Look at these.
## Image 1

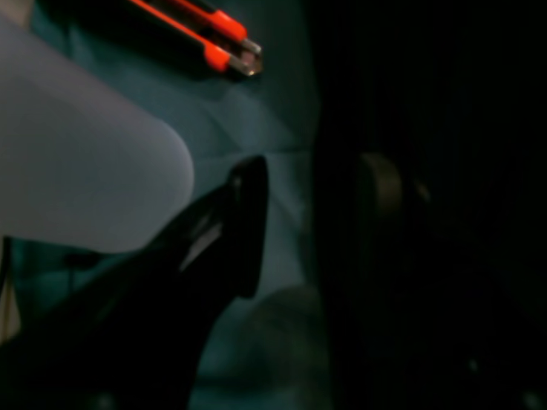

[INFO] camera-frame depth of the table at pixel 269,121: 20.1cm.
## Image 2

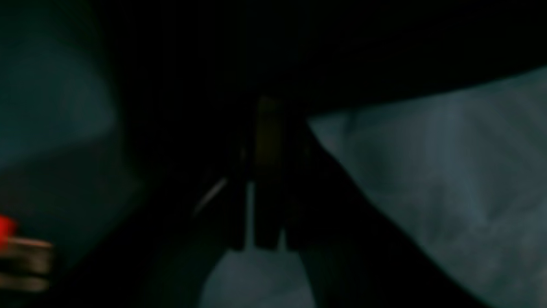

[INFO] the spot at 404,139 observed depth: 15.6cm.
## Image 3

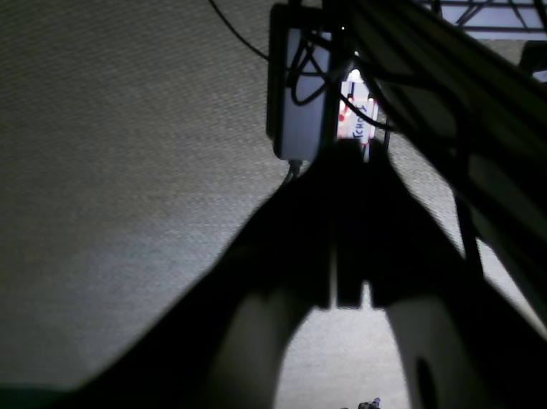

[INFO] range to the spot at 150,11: 55.2cm.
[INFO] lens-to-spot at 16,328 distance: 90.2cm.
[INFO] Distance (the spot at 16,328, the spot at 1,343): 6.4cm.
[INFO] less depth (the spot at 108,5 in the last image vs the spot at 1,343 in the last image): The spot at 108,5 in the last image.
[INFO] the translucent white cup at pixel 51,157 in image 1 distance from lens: 11.7cm.
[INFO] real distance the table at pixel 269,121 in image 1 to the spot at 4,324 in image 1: 18.6cm.
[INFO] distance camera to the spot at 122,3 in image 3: 54.9cm.
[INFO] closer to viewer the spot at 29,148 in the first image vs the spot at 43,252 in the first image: The spot at 29,148 in the first image.
